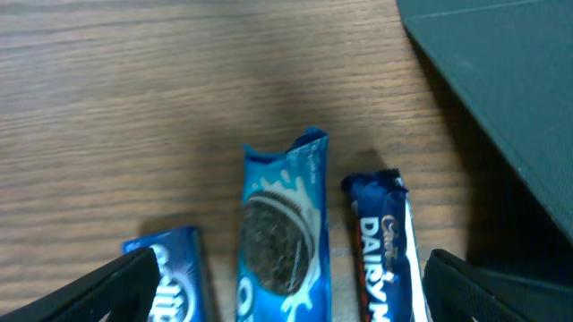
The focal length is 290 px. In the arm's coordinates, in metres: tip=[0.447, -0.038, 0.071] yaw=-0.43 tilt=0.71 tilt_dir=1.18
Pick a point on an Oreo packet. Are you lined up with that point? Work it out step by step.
Oreo packet: at (282, 241)
Spot straight below the gripper: (288, 256)
Offset right in the image: about -0.003 m
Offset up in the image: about 0.006 m
Image right, in the arm's axes = (cos(yaw), sin(yaw)) = (cos(-0.43), sin(-0.43)) = (0.909, -0.417)
Image up, in the arm's axes = (-sin(yaw), cos(yaw)) = (0.417, 0.909)
Move = offset right * image right + offset up * image up = -0.003 * (0.909, -0.417) + 0.006 * (0.417, 0.909) = (0.000, 0.007) m
Target = tip + move = (0.447, -0.038) + (0.000, 0.007) = (0.447, -0.031) m
Length of the move = sqrt(0.000^2 + 0.007^2) = 0.007 m
Lined up (within 0.02 m)? 0.007 < 0.02, so yes
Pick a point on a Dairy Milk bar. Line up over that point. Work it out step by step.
Dairy Milk bar: at (385, 250)
Spot straight below the gripper: (288, 256)
Offset right in the image: about 0.048 m
Offset up in the image: about 0.002 m
Image right, in the arm's axes = (cos(yaw), sin(yaw)) = (cos(-0.43), sin(-0.43)) = (0.909, -0.417)
Image up, in the arm's axes = (-sin(yaw), cos(yaw)) = (0.417, 0.909)
Move = offset right * image right + offset up * image up = 0.048 * (0.909, -0.417) + 0.002 * (0.417, 0.909) = (0.044, -0.018) m
Target = tip + move = (0.447, -0.038) + (0.044, -0.018) = (0.491, -0.056) m
Length of the move = sqrt(0.044^2 + (-0.018)^2) = 0.048 m
Lined up before moving (within 0.02 m)? 0.048 >= 0.02, so no
